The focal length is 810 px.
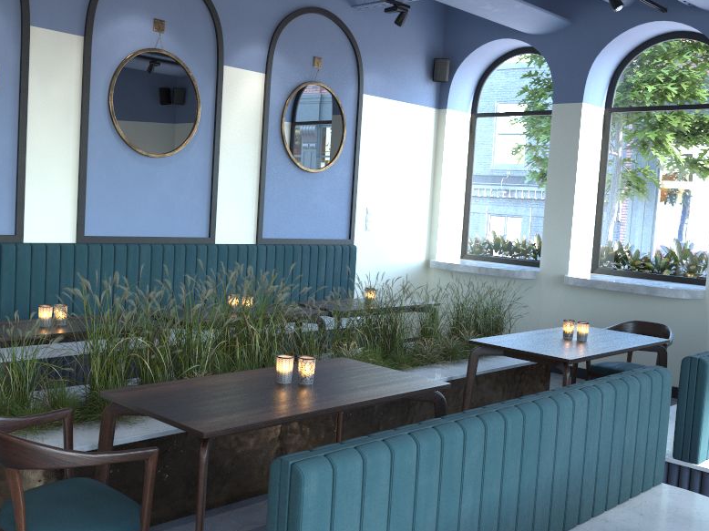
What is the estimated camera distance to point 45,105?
5.70 metres

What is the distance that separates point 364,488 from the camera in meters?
2.06

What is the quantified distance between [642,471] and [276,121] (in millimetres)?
4906

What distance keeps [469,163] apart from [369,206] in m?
1.65

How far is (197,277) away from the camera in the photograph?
6757 millimetres

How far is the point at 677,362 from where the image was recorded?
24.3 ft

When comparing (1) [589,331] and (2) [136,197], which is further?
(2) [136,197]

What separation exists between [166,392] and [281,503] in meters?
1.47

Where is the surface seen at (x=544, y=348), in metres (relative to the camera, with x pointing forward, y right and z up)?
(5.01, 1.16, -0.51)

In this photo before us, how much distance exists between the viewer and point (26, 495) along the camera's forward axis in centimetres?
280

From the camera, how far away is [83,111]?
5899 millimetres

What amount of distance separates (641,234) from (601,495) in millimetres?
5489

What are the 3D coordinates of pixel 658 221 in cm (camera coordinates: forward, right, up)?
(799, 295, 43)

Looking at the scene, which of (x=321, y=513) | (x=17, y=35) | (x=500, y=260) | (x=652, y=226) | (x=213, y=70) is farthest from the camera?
(x=500, y=260)

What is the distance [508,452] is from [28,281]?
13.8 feet

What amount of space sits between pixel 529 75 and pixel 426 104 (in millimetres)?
1154

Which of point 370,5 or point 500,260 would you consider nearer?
point 370,5

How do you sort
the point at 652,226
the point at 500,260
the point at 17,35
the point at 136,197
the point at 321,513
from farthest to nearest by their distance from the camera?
the point at 500,260 > the point at 652,226 > the point at 136,197 > the point at 17,35 > the point at 321,513

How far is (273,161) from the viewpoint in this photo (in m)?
7.37

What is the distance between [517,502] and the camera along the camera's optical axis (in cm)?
263

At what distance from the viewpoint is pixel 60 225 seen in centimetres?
588

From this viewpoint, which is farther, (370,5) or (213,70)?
(370,5)

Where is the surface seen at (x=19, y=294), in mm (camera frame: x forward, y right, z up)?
(5619, -2370, -207)
